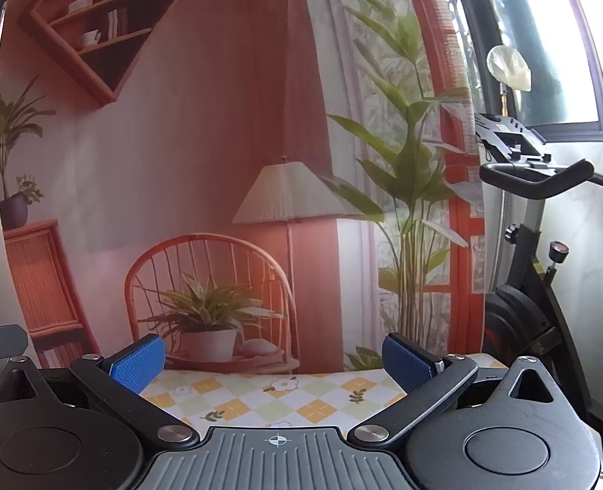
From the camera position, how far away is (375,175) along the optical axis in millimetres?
743

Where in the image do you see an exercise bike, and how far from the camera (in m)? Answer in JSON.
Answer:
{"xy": [525, 259], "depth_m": 0.752}

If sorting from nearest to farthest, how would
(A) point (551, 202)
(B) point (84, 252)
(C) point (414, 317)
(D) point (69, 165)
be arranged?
1. (D) point (69, 165)
2. (B) point (84, 252)
3. (C) point (414, 317)
4. (A) point (551, 202)

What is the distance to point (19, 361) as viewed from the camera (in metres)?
0.065

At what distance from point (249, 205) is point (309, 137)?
200mm

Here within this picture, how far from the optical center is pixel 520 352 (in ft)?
2.383

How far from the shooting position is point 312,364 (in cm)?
83.2

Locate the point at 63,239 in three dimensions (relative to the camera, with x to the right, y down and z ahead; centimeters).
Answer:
(-58.3, -1.9, 67.2)

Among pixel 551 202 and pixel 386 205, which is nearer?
pixel 386 205

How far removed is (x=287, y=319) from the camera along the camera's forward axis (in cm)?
80.5

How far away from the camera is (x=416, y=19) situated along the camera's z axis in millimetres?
675

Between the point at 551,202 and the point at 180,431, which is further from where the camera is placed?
the point at 551,202

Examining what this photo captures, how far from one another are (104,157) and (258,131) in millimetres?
360

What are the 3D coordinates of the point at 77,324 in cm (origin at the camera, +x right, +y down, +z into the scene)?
(-60.4, 21.3, 74.0)

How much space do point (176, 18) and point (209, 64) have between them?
158 mm

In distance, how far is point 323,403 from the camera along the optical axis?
59.2cm

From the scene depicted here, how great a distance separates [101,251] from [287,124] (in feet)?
1.729

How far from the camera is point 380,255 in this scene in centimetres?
78.3
